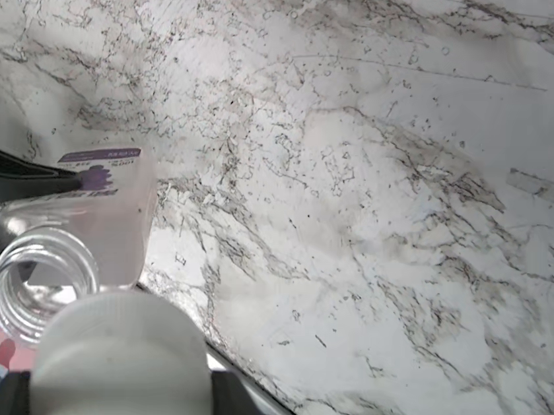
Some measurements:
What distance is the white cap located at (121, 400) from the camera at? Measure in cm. approximately 8.7 cm
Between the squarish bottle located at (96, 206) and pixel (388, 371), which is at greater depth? pixel (388, 371)
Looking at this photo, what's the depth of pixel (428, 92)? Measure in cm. approximately 37.7 cm
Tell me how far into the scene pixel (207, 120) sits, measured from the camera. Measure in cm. approximately 34.4 cm
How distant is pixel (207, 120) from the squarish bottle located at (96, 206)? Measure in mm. approximately 168 mm
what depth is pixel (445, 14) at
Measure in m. approximately 0.370 m
